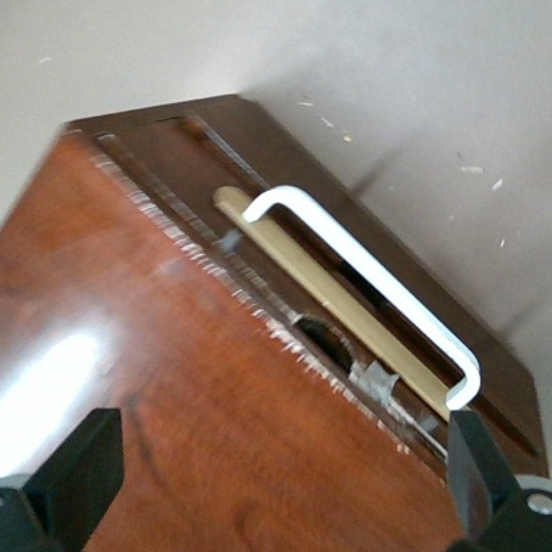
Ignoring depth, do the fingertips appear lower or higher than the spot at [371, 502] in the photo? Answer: higher
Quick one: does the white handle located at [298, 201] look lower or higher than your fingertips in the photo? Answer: higher
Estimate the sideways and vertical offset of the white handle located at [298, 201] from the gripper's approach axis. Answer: 0.2 centimeters left / 5.7 centimeters up
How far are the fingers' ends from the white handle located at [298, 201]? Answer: 15.8 centimeters
